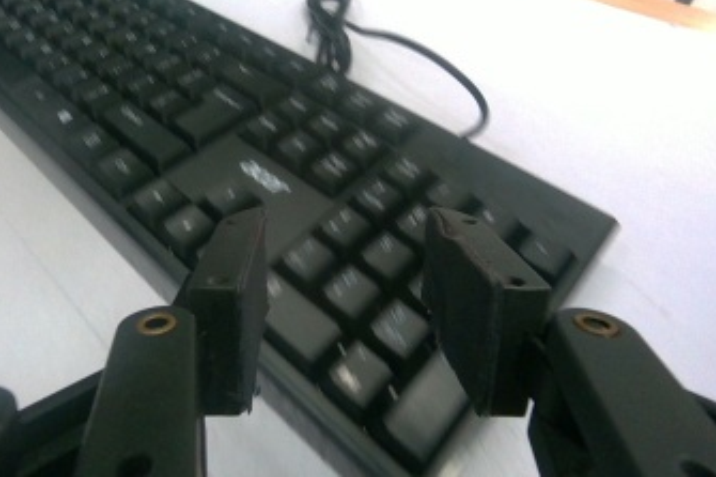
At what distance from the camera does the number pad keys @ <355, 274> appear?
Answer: about 152 millimetres
